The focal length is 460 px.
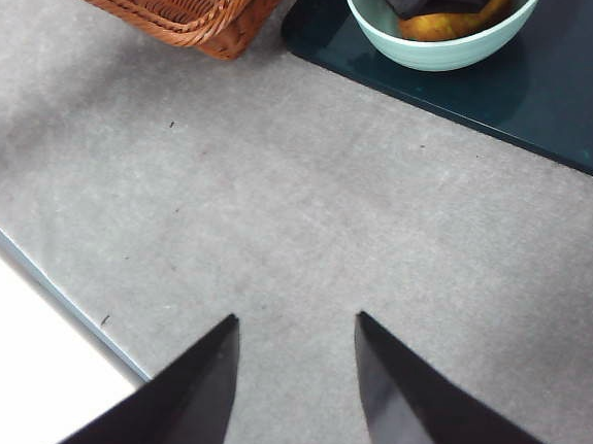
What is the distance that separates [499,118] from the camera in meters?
0.293

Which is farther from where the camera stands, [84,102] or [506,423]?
[84,102]

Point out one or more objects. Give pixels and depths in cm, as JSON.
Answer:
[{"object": "basket", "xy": [178, 3], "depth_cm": 40.7}, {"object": "bowl", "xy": [440, 47], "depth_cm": 26.0}, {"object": "plate", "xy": [565, 83], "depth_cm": 29.0}]

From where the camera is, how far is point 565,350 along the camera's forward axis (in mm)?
245

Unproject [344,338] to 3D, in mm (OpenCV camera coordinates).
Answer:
(29, 70, 279)

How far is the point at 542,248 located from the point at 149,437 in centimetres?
25.3

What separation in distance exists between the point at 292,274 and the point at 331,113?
120 millimetres

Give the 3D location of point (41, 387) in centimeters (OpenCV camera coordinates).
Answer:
(-17.7, 11.6, 32.6)

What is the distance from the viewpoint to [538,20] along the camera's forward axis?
31.0 cm

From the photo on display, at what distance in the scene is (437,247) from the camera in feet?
0.923

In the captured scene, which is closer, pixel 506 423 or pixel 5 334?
pixel 506 423

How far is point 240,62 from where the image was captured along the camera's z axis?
0.374 metres

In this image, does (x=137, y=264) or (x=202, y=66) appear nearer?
(x=137, y=264)

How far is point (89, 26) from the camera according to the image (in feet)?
1.454

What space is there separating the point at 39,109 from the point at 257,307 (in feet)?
0.943

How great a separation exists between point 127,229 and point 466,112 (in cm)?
25.4

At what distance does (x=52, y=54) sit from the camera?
44.4 cm

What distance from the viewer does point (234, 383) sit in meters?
0.115
